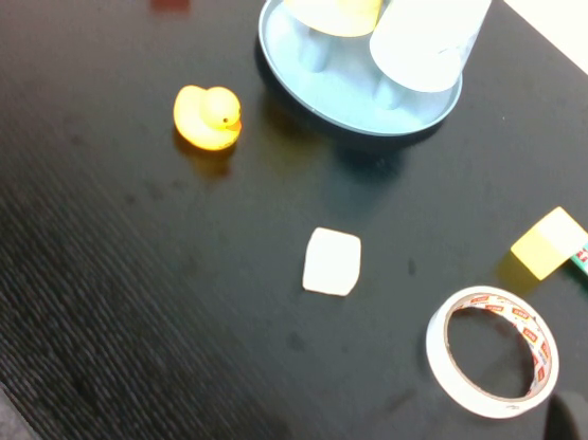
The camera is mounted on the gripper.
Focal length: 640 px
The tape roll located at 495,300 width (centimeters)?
About 9.1 cm across.
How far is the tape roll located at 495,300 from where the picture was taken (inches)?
Looks like 18.9 in.
